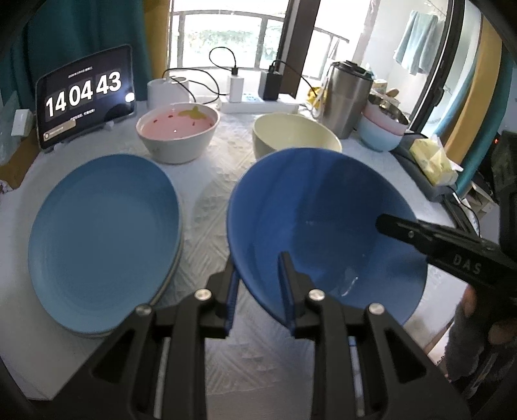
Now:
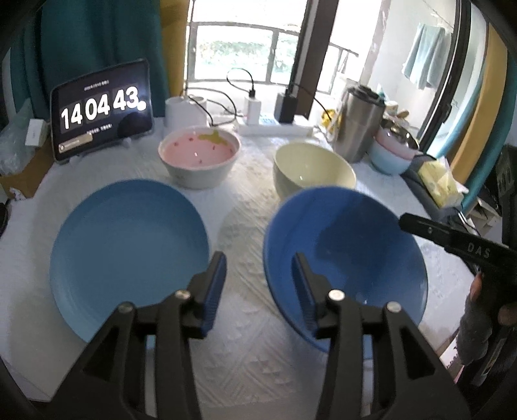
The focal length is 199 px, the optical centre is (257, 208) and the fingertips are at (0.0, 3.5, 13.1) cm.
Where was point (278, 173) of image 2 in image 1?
[257, 142]
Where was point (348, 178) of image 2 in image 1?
[332, 145]
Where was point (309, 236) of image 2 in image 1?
[290, 204]
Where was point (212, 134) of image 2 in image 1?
[191, 110]
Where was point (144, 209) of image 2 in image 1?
[119, 184]
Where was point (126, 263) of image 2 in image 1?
[101, 241]
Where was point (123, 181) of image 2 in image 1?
[100, 157]
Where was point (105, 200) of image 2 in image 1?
[81, 178]
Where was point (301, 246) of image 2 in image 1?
[282, 214]
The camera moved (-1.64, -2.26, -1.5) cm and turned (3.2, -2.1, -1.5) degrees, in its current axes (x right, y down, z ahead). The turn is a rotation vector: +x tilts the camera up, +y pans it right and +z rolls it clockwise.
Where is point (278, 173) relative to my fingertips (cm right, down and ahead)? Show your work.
Match in image 1: (257, 142)
Lens distortion: too large to triangulate
Estimated depth ≈ 23.9 cm
Right of the camera = (x − centre x) × depth / focal length = (278 − 257) × 23.9 / 199 = 2.5 cm
Down from the camera = (y − centre y) × depth / focal length = (173 − 208) × 23.9 / 199 = -4.2 cm
From the fingertips = (right, down, depth) − fingertips = (2.5, -4.2, 23.9) − (0.0, 3.5, 13.1) = (2.5, -7.7, 10.8) cm
Between the fingers? no
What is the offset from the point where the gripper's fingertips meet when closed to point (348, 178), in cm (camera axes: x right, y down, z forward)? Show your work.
Match in image 1: (332, 145)
Lens distortion: too large to triangulate
Estimated depth ≈ 26.2 cm
Right of the camera ≈ 13.1 cm
Down from the camera ≈ -4.3 cm
From the fingertips = (right, down, depth) − fingertips = (13.1, -4.3, 26.2) − (0.0, 3.5, 13.1) = (13.1, -7.8, 13.1) cm
Between the fingers? no
